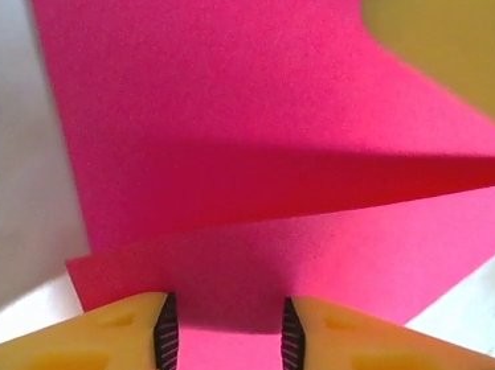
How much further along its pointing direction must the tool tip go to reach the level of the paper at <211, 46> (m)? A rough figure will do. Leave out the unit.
0.03
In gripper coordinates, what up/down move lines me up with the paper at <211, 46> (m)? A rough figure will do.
0.04 up
